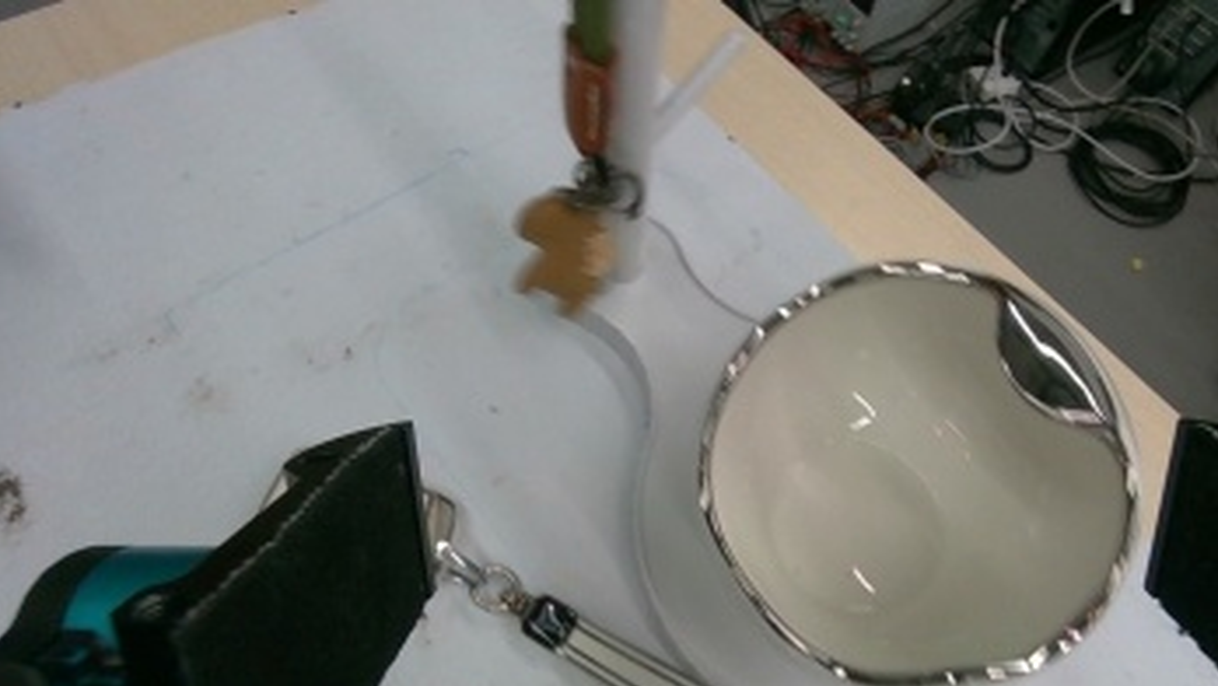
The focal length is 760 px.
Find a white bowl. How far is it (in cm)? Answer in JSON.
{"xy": [922, 474], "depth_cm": 28.6}
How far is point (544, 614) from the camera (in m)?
0.267
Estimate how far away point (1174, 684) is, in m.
0.297
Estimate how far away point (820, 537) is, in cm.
28.6
